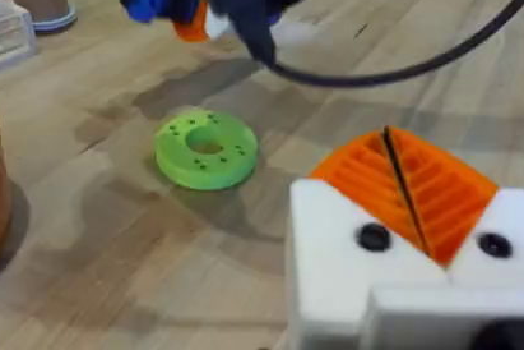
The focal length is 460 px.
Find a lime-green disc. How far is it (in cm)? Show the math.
Location: (204, 139)
Endpoints: (156, 150), (256, 150)
Apparent size = 256 - 156 = 100 px
True size ≈ 8.5 cm
Distance = focal length × true size / apparent size = 460 × 8.5 / 100 = 39.1 cm
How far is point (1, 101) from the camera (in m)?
0.45
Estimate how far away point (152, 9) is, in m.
0.37
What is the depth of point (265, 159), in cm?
42.3
